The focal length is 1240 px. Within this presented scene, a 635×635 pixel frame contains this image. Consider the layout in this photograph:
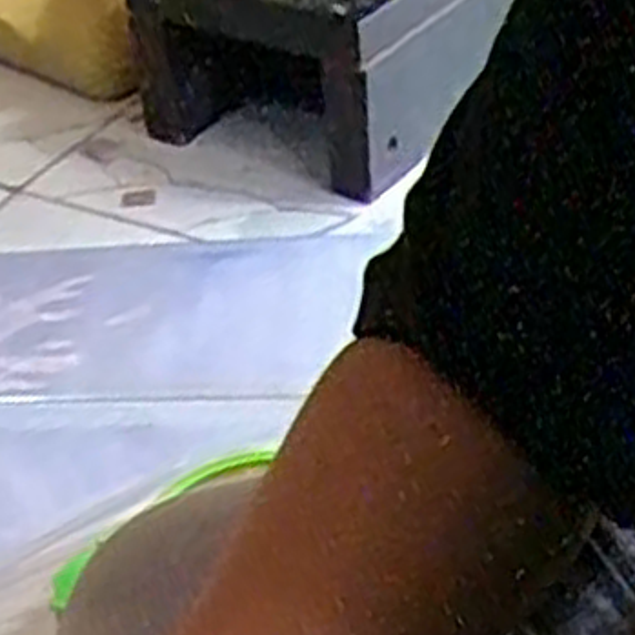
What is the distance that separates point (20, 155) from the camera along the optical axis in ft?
3.258

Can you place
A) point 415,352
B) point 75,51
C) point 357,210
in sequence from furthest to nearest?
point 75,51
point 357,210
point 415,352

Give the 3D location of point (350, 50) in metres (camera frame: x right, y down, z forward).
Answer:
(0.023, -0.179, 0.854)

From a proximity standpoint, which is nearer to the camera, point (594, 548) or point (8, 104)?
point (594, 548)

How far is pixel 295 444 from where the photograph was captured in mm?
358

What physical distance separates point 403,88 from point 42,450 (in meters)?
0.374

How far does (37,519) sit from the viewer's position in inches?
26.13

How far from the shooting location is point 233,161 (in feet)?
3.113

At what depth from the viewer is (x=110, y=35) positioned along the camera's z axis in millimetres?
1045

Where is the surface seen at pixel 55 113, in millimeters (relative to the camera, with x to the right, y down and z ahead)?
(-212, -164, 1044)

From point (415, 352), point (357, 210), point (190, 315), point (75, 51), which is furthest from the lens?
point (75, 51)

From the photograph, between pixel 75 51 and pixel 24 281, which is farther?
pixel 75 51

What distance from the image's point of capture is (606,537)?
36.4 centimetres

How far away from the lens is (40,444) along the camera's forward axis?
2.315ft

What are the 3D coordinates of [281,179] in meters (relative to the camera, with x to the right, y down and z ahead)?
(-0.026, -0.100, 0.918)

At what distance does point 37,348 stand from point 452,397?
1.517 feet

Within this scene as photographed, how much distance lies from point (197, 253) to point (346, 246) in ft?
0.331

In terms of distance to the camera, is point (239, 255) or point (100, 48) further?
point (100, 48)

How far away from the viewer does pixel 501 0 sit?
98.5 centimetres

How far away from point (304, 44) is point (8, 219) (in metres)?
0.247

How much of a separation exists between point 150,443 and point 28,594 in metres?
0.121

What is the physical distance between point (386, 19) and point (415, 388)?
544mm

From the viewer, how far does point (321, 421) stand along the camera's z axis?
0.359m
